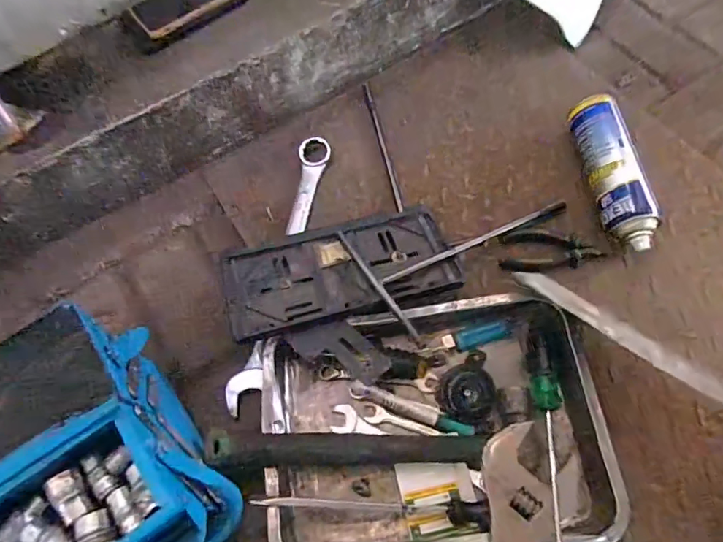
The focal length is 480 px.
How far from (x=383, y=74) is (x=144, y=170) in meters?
0.389

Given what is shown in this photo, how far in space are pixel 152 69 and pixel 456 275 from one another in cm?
49.3

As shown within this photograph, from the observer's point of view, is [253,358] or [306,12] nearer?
[253,358]

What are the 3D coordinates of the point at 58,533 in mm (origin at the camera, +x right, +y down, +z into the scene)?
(-234, 203, 372)

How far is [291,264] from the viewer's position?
0.607 meters

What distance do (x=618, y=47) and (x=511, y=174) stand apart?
0.341 meters

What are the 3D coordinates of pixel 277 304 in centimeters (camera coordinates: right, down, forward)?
(-10.0, 3.9, 56.9)

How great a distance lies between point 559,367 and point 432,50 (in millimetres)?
532

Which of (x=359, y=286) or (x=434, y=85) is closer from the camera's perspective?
(x=359, y=286)

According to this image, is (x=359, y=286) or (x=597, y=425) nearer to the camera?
(x=597, y=425)

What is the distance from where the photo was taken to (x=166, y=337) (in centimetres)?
64.2

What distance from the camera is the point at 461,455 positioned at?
0.531 meters

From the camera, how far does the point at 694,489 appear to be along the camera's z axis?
50.8 centimetres

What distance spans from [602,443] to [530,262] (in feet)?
0.753

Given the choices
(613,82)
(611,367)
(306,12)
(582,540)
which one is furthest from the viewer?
(613,82)

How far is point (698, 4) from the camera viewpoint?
0.849 metres

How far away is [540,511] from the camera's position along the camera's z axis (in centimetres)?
46.9

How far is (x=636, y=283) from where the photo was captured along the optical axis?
61.0 centimetres

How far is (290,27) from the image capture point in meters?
0.687

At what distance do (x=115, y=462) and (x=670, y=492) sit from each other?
0.545 metres

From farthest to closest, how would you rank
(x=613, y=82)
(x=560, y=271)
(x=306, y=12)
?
(x=613, y=82), (x=306, y=12), (x=560, y=271)

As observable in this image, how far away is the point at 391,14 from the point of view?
73.0 centimetres

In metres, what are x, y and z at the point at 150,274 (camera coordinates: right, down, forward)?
(-0.287, 0.004, 0.655)
